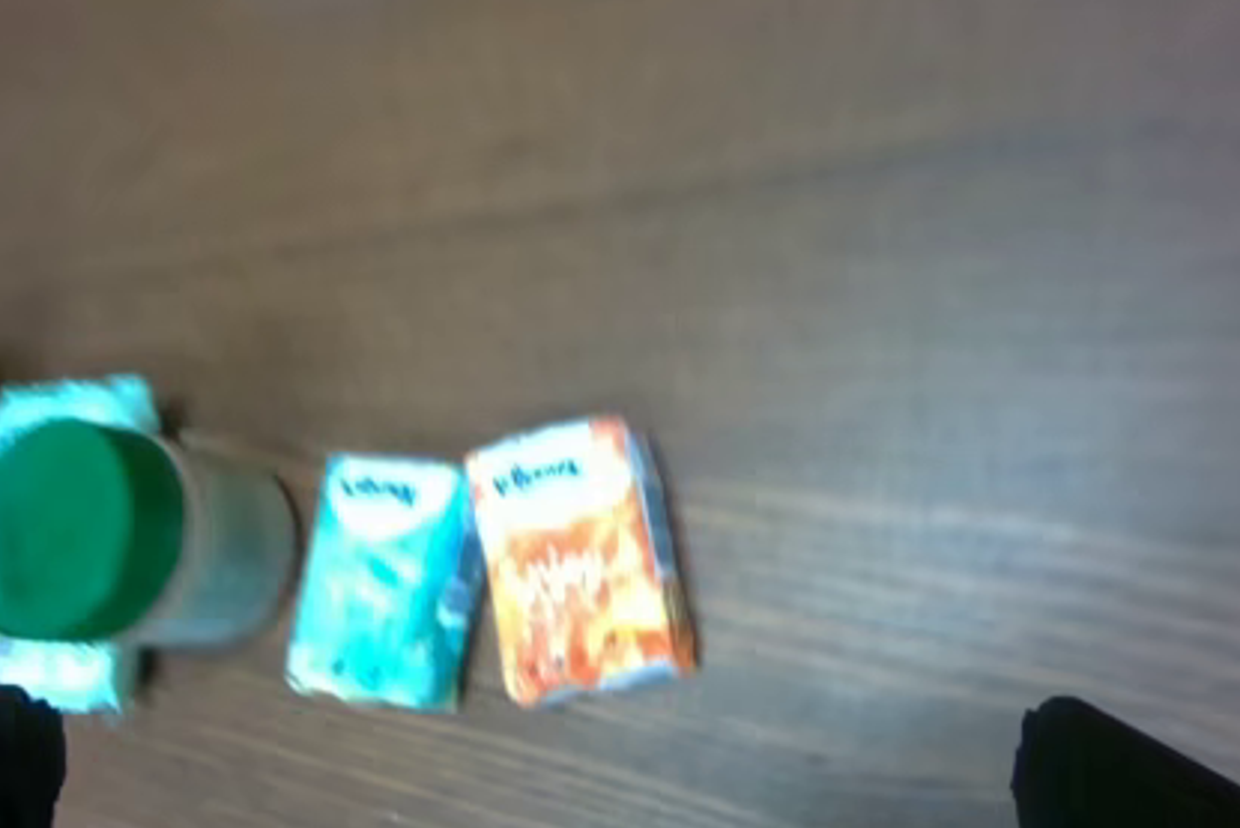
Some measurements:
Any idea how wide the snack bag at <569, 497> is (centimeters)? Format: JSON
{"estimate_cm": 5.4}
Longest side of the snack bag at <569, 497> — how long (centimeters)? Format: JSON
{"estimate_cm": 7.6}
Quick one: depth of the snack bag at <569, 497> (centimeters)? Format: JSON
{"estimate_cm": 28.4}
